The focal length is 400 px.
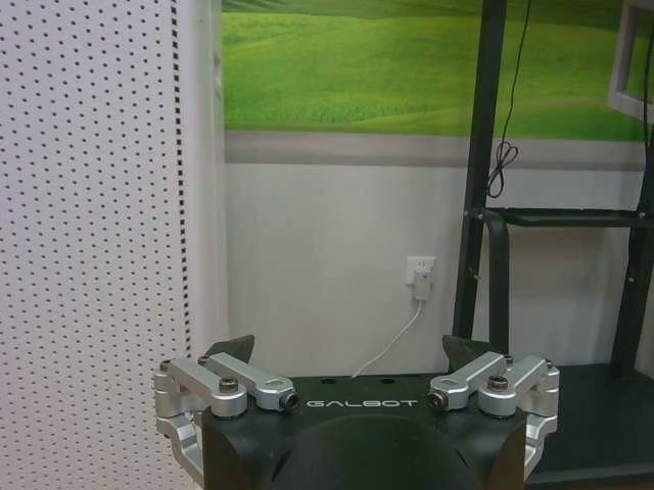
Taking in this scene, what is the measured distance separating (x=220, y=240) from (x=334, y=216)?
409 millimetres

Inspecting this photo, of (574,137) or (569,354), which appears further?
(569,354)

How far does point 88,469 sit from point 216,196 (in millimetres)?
487

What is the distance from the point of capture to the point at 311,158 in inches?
42.86

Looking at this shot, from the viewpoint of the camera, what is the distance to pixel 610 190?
1.199 m

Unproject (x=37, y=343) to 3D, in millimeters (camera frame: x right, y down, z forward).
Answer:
(-428, 134, 582)

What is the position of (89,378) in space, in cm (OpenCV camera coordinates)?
(-36.4, 19.1, 60.2)

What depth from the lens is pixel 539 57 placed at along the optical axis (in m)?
1.092

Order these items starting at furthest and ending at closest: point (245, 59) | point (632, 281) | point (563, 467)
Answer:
point (632, 281)
point (245, 59)
point (563, 467)

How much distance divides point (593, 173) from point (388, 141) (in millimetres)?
626

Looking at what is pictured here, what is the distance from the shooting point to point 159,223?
0.567 meters

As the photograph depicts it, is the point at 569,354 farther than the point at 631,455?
Yes

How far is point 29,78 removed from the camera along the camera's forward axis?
0.510 m

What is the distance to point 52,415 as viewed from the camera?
0.608 meters

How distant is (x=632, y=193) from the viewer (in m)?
1.209

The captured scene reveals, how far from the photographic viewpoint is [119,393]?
0.613 metres

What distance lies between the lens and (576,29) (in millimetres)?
1086

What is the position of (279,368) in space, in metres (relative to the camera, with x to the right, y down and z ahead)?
(-0.151, 0.350, 1.207)

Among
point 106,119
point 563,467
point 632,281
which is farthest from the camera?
point 632,281

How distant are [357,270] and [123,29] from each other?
2.682 feet

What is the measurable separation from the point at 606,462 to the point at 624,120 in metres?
0.923

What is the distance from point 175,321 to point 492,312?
2.256ft
